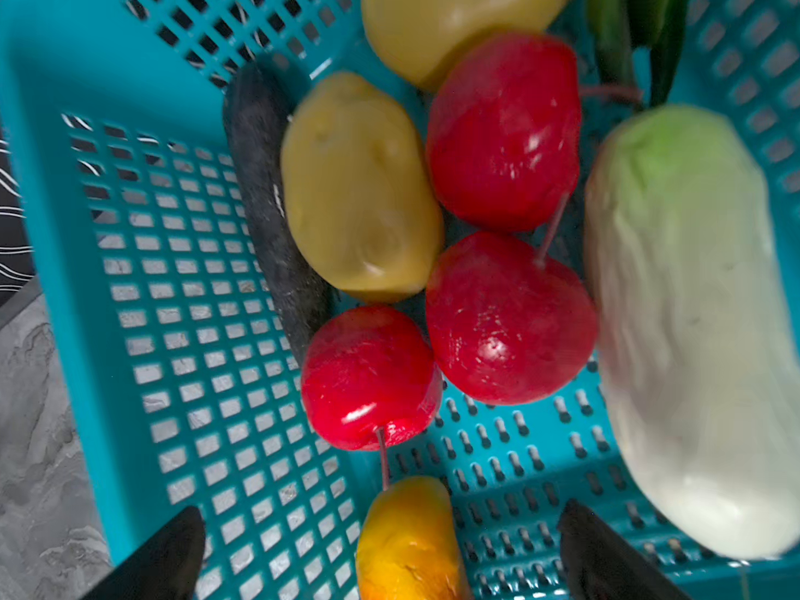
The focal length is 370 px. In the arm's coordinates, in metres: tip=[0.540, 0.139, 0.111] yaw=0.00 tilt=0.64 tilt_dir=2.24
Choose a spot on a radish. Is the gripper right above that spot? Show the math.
Radish: pixel (695, 317)
Spot straight below the gripper: (459, 432)
Gap right in the picture ≈ 0.078 m
Gap up in the picture ≈ 0.051 m
Picture right, in the arm's axes = (cos(yaw), sin(yaw)) = (cos(0.00), sin(0.00)) = (1.000, 0.000)
Picture up, in the arm's axes = (-sin(yaw), cos(yaw)) = (0.000, 1.000)
Move = gap right × picture right + gap up × picture up = 0.078 × (1.000, 0.000) + 0.051 × (0.000, 1.000) = (0.078, 0.051) m
New position = tip + move = (0.540, 0.139) + (0.078, 0.051) = (0.618, 0.190) m
Distance to move = √(0.078² + 0.051²) = 0.093 m
Lined up (within 0.02 m)? 0.093 ≥ 0.02, so no
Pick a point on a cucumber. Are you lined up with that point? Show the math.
Cucumber: pixel (264, 187)
Spot straight below the gripper: (459, 432)
Gap right in the picture ≈ -0.086 m
Gap up in the picture ≈ 0.111 m
Picture right, in the arm's axes = (cos(yaw), sin(yaw)) = (cos(0.00), sin(0.00)) = (1.000, 0.000)
Picture up, in the arm's axes = (-sin(yaw), cos(yaw)) = (0.000, 1.000)
Move = gap right × picture right + gap up × picture up = -0.086 × (1.000, 0.000) + 0.111 × (0.000, 1.000) = (-0.086, 0.111) m
New position = tip + move = (0.540, 0.139) + (-0.086, 0.111) = (0.454, 0.250) m
Distance to move = √((-0.086)² + 0.111²) = 0.140 m
Lined up (within 0.02 m)? 0.140 ≥ 0.02, so no
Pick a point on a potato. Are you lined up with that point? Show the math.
Potato: pixel (358, 187)
Spot straight below the gripper: (459, 432)
Gap right in the picture ≈ -0.026 m
Gap up in the picture ≈ 0.098 m
Picture right, in the arm's axes = (cos(yaw), sin(yaw)) = (cos(0.00), sin(0.00)) = (1.000, 0.000)
Picture up, in the arm's axes = (-sin(yaw), cos(yaw)) = (0.000, 1.000)
Move = gap right × picture right + gap up × picture up = -0.026 × (1.000, 0.000) + 0.098 × (0.000, 1.000) = (-0.026, 0.098) m
New position = tip + move = (0.540, 0.139) + (-0.026, 0.098) = (0.514, 0.237) m
Distance to move = √((-0.026)² + 0.098²) = 0.101 m
Lined up (within 0.02 m)? 0.101 ≥ 0.02, so no
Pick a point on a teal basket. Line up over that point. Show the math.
Teal basket: pixel (66, 227)
Spot straight below the gripper: (459, 432)
Gap right in the picture ≈ -0.124 m
Gap up in the picture ≈ 0.083 m
Picture right, in the arm's axes = (cos(yaw), sin(yaw)) = (cos(0.00), sin(0.00)) = (1.000, 0.000)
Picture up, in the arm's axes = (-sin(yaw), cos(yaw)) = (0.000, 1.000)
Move = gap right × picture right + gap up × picture up = -0.124 × (1.000, 0.000) + 0.083 × (0.000, 1.000) = (-0.124, 0.083) m
New position = tip + move = (0.540, 0.139) + (-0.124, 0.083) = (0.416, 0.222) m
Distance to move = √((-0.124)² + 0.083²) = 0.149 m
Lined up before the move (within 0.02 m)? 0.149 ≥ 0.02, so no
